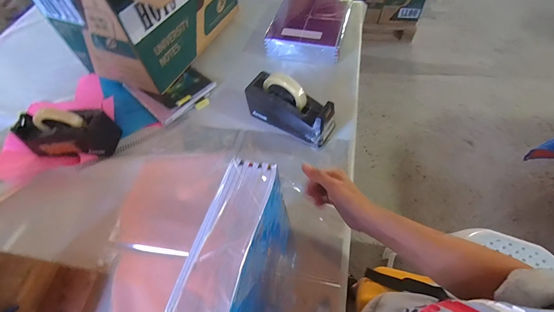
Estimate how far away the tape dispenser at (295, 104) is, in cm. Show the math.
Endpoints: (246, 86), (334, 128)
Real size ≈ 21.8 cm
Size in pixels = √((334 - 246)² + (128 - 86)²) = 98 px
Focal length ≈ 270 px
Distance from the camera = focal length · real size / size in pixels = 270 · 21.8 / 98 = 60.1 cm
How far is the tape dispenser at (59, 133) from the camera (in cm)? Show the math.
Endpoints: (11, 130), (121, 135)
Real size ≈ 25.9 cm
Size in pixels = √((121 - 11)² + (135 - 130)²) = 110 px
Distance from the camera = focal length · real size / size in pixels = 270 · 25.9 / 110 = 63.6 cm
